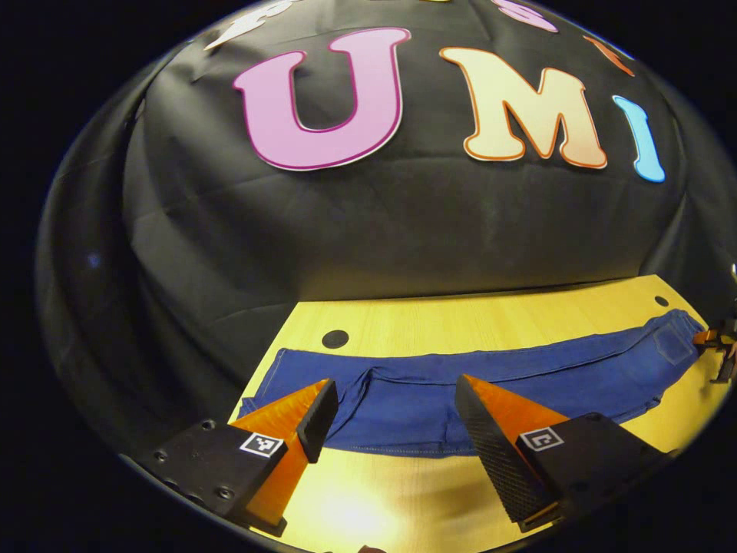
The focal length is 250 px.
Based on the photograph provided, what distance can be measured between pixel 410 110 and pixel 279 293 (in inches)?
14.23

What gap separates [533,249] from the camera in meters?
0.289

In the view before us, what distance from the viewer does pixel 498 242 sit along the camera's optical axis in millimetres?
291

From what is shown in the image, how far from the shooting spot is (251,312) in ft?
1.433

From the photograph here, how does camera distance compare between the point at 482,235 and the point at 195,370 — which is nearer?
the point at 482,235

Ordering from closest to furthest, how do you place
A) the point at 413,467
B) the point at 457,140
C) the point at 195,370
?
1. the point at 413,467
2. the point at 457,140
3. the point at 195,370

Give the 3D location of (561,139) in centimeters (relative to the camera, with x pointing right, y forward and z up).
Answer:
(23.0, 18.5, 19.8)

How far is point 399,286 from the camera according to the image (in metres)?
0.372

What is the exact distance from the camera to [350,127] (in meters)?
0.222

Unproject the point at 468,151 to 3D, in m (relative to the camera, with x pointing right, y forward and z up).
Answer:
(0.106, 0.221, 0.157)

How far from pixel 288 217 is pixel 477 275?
0.928 feet

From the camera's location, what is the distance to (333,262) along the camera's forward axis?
1.144 feet

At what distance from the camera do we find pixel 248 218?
0.306 metres

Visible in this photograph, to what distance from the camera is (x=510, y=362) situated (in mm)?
242

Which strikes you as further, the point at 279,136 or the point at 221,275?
the point at 221,275

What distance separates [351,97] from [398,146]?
0.282ft

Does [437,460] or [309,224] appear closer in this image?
[437,460]

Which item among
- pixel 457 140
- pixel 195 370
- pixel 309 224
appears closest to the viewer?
pixel 457 140

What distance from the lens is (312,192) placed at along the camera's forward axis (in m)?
0.283

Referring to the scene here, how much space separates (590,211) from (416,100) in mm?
297

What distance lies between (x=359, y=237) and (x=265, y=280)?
7.31 inches

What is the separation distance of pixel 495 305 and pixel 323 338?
0.898 feet

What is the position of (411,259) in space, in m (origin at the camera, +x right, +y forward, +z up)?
(0.059, 0.329, 0.027)
